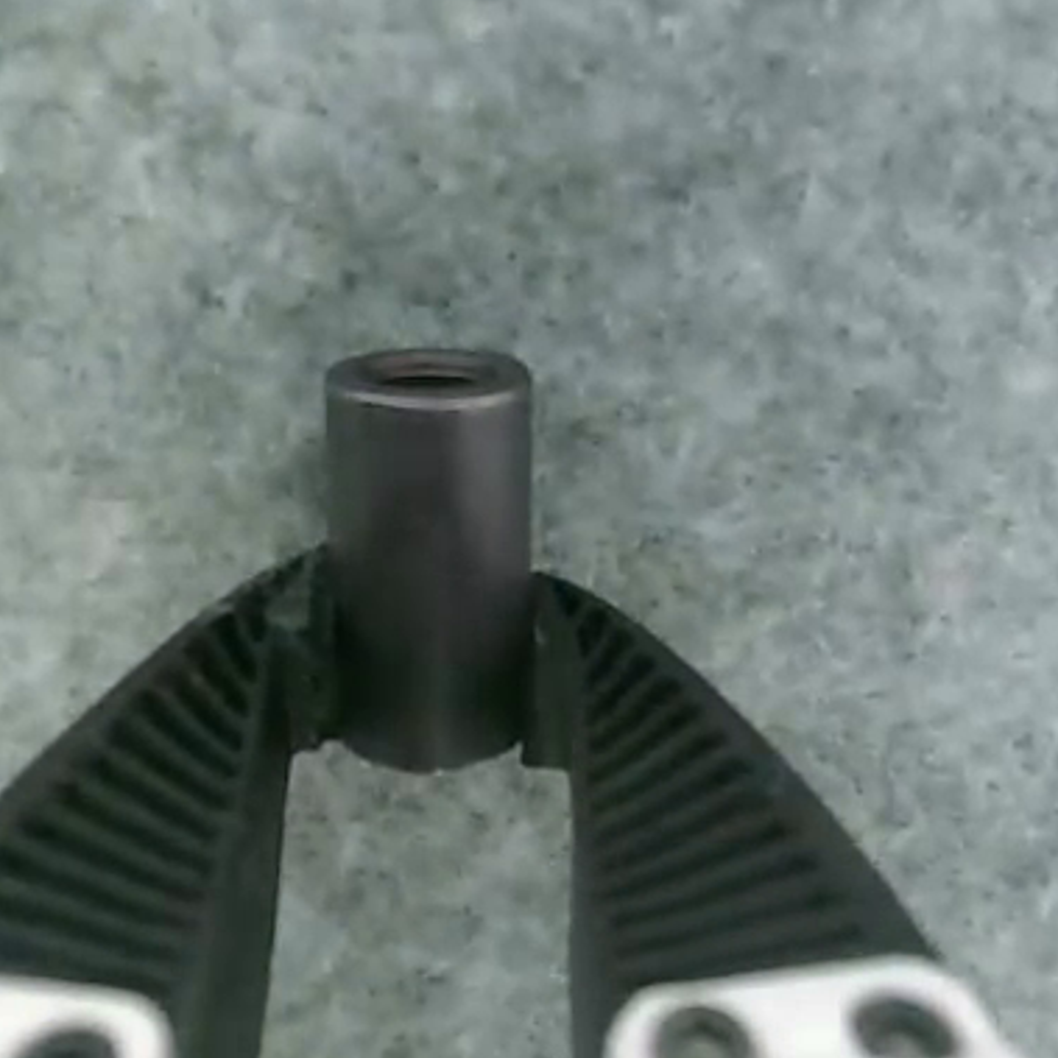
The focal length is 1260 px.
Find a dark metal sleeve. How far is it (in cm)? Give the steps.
Position in the image: (431, 425)
Endpoints: (429, 350), (429, 769)
Span in the image = 769 − 350 = 419 px
Actual span ≈ 3.8 cm
Distance from the camera = focal length × actual span ÷ span in the image = 1260 × 3.8 ÷ 419 = 11.4 cm
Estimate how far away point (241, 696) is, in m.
0.104
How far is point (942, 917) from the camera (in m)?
0.135
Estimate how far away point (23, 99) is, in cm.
12.5
